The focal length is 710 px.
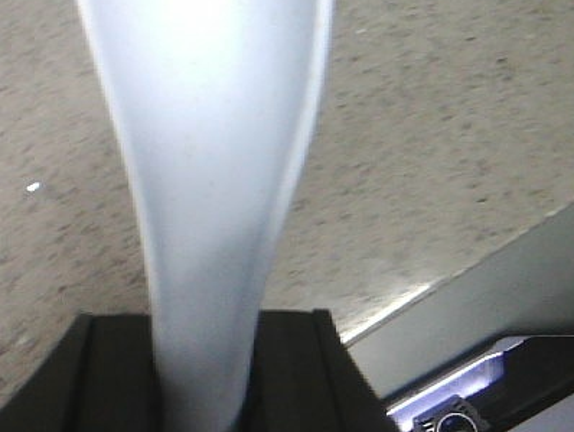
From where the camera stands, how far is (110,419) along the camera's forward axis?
0.082 meters

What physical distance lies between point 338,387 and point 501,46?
25.6 cm

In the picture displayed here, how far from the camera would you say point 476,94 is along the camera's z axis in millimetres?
310

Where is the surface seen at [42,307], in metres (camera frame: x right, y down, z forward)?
(-0.100, 0.038, 0.285)

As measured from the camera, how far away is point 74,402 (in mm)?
82

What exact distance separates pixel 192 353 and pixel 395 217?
0.208 m

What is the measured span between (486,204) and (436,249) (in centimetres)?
2.8

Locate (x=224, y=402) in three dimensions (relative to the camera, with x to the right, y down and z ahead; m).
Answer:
(-0.009, 0.026, 0.101)

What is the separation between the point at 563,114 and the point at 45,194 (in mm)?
218

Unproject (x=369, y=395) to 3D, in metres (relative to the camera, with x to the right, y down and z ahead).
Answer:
(0.010, 0.022, 0.090)

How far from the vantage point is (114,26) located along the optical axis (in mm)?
100

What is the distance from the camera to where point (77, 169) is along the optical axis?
0.967 feet

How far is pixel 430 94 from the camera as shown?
30.9 cm

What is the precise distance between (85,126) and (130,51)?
0.686ft

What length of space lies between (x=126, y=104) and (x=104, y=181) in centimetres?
20.3

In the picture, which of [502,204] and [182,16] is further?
[502,204]

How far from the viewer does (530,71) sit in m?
0.313

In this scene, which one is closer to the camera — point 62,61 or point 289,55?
point 289,55

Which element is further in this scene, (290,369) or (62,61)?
(62,61)

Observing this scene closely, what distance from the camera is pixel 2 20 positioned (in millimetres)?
303

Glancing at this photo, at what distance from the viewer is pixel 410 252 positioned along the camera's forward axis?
11.71 inches
